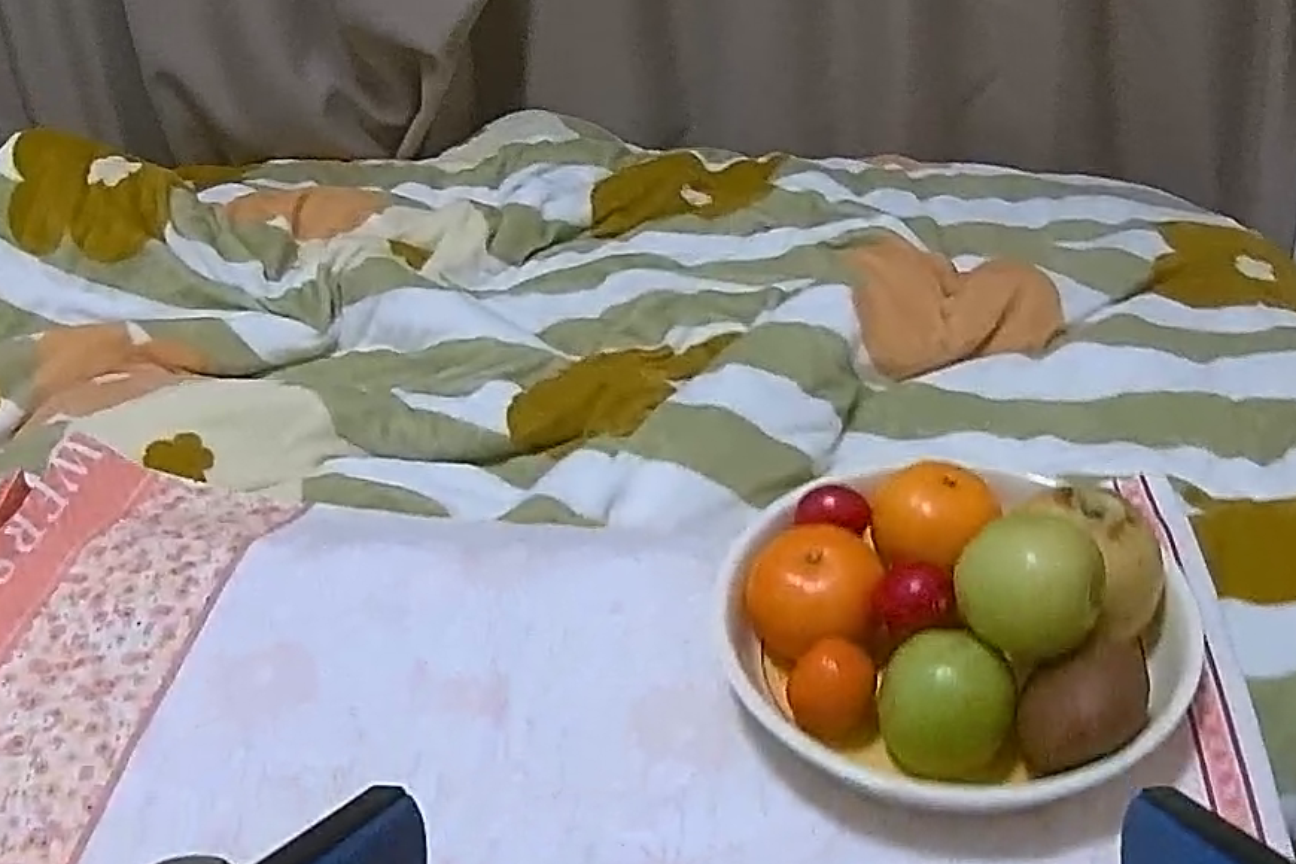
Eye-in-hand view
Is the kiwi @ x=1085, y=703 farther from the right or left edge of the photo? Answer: left
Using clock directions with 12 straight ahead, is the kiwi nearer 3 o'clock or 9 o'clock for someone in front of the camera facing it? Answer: 9 o'clock
